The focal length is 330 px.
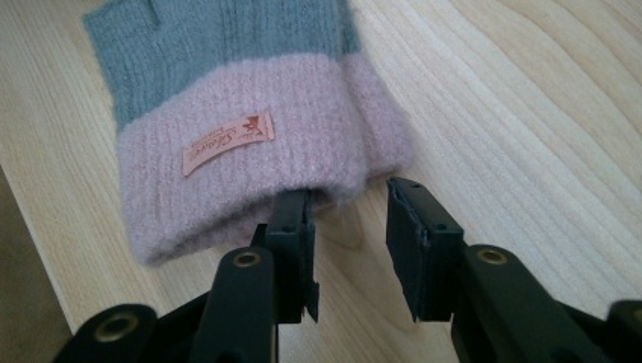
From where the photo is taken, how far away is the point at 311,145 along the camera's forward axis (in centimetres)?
10.8

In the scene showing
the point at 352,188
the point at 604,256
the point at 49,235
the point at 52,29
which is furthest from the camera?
the point at 52,29

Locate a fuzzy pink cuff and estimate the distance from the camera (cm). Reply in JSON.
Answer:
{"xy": [250, 144], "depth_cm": 11.0}

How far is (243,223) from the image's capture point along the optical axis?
0.324ft

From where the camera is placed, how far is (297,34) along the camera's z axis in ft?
0.439

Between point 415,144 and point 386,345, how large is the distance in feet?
0.257

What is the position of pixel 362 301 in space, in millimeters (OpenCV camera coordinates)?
(16, 46, 125)

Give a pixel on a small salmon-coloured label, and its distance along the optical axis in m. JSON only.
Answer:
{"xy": [229, 144], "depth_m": 0.111}

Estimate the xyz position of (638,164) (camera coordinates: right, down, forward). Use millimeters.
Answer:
(121, -7, 125)

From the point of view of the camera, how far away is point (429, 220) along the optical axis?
0.075m

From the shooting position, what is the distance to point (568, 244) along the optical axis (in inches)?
4.80

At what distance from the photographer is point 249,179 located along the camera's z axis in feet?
0.349

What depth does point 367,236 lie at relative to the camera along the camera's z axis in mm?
129

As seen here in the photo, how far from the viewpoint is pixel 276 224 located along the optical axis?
0.074m

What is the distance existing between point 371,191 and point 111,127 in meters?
0.121

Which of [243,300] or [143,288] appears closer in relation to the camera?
[243,300]

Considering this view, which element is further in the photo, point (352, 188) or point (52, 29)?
point (52, 29)

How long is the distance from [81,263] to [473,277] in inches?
5.99

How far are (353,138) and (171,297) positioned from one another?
9.6 cm
